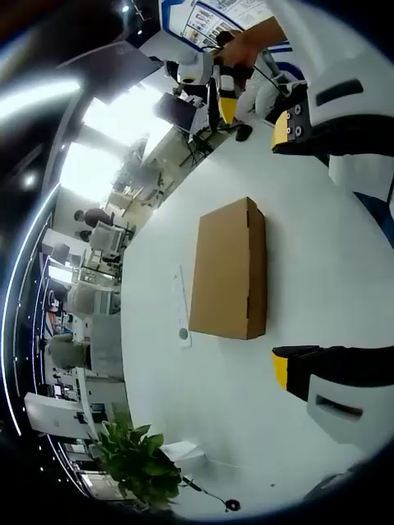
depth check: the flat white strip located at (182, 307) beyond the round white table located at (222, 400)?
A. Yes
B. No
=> A
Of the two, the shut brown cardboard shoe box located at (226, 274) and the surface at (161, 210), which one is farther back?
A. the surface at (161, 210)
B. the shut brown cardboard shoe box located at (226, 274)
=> A
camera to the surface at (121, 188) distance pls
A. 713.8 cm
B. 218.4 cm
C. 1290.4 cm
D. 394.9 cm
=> D
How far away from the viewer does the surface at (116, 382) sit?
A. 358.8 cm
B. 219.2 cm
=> B
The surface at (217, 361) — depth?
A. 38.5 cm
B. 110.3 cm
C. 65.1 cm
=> A
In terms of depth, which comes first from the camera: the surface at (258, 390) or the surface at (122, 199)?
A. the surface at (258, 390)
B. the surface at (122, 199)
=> A
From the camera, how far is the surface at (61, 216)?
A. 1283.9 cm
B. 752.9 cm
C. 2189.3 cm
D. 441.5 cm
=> D
